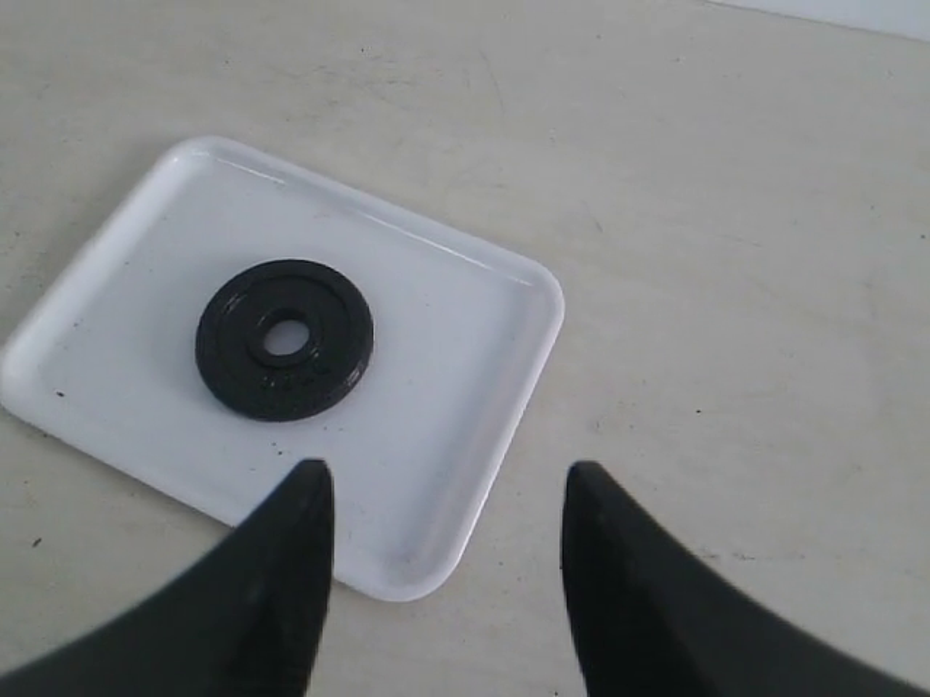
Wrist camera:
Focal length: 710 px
Tell me the along-axis distance from the gripper's tips to the white tray at (98, 369). A rough figure will do. Answer: Approx. 25 centimetres.
Tell me the along-axis distance from the gripper's tips to the black disc. A rough figure will do. Answer: Approx. 23 centimetres.
For alignment with the black disc, what lateral step should the arm take? A rough figure will do. Answer: Left by 10 centimetres.
Would a move to the left bring the gripper in line with the white tray at (98, 369)? (Y/N) Answer: Y.
